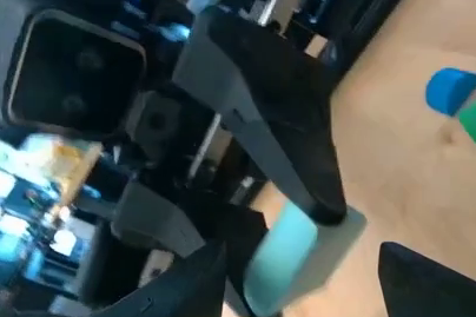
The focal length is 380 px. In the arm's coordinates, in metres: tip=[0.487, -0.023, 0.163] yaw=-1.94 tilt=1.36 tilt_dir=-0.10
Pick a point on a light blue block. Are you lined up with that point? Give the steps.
Light blue block: pixel (283, 257)
Where the gripper would land if lowered straight down: (309, 258)
Gap right in the image ≈ 0.001 m
Gap up in the image ≈ -0.006 m
Image right, in the arm's axes = (cos(yaw), sin(yaw)) = (cos(-1.94), sin(-1.94)) = (-0.361, -0.933)
Image up, in the arm's axes = (-sin(yaw), cos(yaw)) = (0.933, -0.361)
Move = gap right × image right + gap up × image up = 0.001 × (-0.361, -0.933) + (-0.006) × (0.933, -0.361) = (-0.006, 0.001) m
New position = tip + move = (0.487, -0.023) + (-0.006, 0.001) = (0.481, -0.022) m
Distance to move = √((-0.006)² + 0.001²) = 0.006 m
Lined up (within 0.02 m)? 0.006 < 0.02, so yes
